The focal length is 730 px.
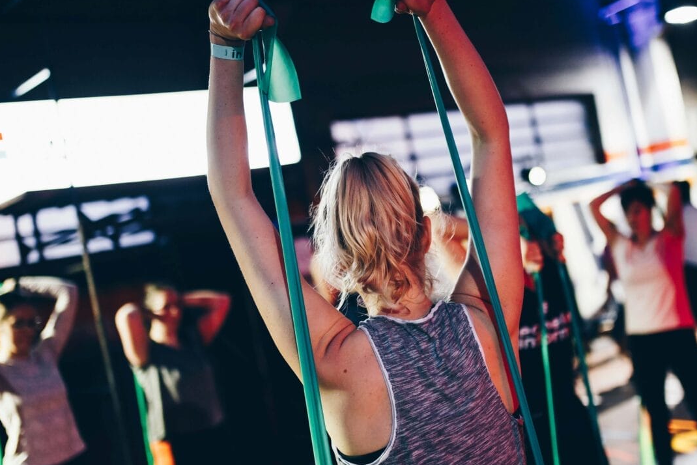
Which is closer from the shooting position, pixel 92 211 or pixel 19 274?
pixel 19 274

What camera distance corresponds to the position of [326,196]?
3.57 ft

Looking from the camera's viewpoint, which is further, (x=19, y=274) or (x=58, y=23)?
(x=58, y=23)

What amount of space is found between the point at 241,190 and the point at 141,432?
14.3 feet

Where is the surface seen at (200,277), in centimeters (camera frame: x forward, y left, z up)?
(527, 107, -33)

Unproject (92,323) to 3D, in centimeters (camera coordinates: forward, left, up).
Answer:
(522, 182, -65)

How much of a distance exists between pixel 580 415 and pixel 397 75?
5.35m

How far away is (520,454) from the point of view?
1067 millimetres

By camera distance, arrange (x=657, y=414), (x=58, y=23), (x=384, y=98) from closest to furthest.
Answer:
(x=657, y=414) < (x=58, y=23) < (x=384, y=98)

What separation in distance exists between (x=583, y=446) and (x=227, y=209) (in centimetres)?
204

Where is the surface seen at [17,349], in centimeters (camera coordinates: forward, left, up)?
(324, 146, -52)

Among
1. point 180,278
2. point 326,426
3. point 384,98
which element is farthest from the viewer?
point 384,98

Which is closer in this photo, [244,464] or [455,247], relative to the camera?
[455,247]

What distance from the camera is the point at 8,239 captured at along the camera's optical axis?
5253mm

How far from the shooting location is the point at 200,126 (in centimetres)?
493

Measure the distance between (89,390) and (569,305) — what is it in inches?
129

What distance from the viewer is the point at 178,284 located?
447 centimetres

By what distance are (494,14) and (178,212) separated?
487cm

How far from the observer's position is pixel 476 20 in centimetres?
808

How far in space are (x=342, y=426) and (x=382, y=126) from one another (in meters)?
6.53

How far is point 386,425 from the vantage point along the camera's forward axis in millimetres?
938

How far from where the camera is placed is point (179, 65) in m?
6.07

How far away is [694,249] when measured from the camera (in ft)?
17.8
